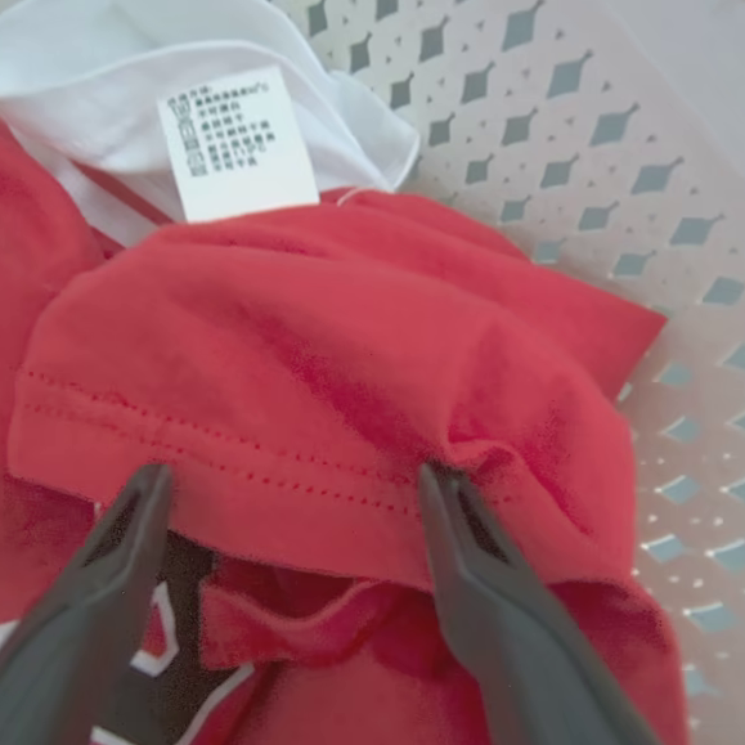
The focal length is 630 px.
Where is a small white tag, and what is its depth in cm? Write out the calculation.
Pixel: (238, 144)
Edges: (171, 167), (299, 130)
Size in the image = √((299 - 171)² + (167 - 130)²) = 133 px
Actual size ≈ 2.9 cm
Distance from the camera = focal length × actual size / size in the image = 630 × 2.9 / 133 = 13.7 cm
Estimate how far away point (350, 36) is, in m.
0.140
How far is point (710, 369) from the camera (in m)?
0.128
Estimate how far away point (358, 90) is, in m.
0.148
